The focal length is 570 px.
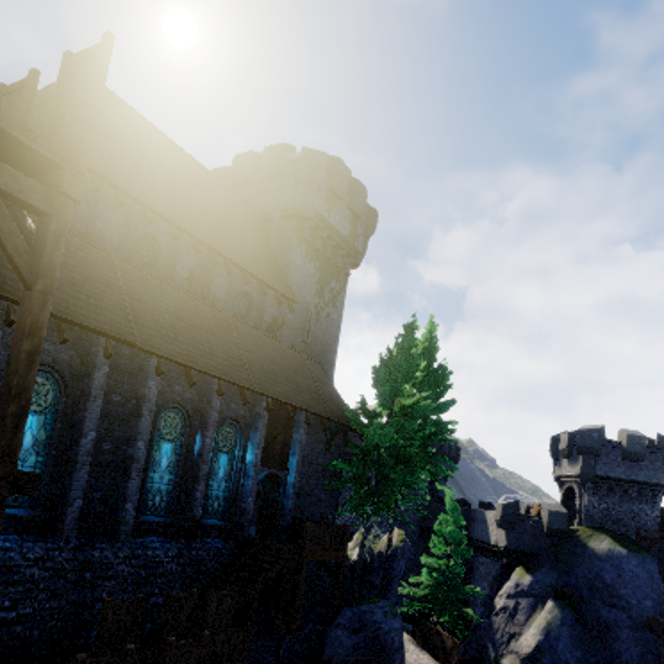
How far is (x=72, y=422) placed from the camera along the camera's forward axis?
15798 mm

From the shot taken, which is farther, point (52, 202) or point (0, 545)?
point (0, 545)

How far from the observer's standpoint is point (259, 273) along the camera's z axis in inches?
1104

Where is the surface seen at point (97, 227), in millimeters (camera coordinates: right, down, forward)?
(-8265, -3522, 20353)

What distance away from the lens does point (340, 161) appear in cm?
3346

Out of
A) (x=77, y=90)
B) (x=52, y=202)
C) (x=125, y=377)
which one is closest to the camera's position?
(x=52, y=202)

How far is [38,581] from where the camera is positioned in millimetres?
13848

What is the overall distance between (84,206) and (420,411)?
16232 millimetres

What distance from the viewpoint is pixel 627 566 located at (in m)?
34.6

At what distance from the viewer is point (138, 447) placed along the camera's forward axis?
17.2 m

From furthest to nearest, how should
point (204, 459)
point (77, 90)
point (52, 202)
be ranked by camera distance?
point (204, 459) → point (77, 90) → point (52, 202)

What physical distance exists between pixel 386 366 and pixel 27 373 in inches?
837

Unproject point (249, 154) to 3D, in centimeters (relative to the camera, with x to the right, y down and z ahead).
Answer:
(-481, -974, 3391)

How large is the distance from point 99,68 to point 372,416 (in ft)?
69.5

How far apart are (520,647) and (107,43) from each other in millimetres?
36984

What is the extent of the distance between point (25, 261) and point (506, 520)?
39.2 meters

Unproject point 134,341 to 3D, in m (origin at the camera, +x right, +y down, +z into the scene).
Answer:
(-6.08, 0.38, 17.36)

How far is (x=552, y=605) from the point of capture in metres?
33.7

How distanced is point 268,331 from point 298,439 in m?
6.28

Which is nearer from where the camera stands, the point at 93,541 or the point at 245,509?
the point at 93,541

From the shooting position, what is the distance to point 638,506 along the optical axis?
128 feet

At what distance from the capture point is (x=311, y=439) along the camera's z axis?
2662 cm

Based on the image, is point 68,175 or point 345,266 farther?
point 345,266
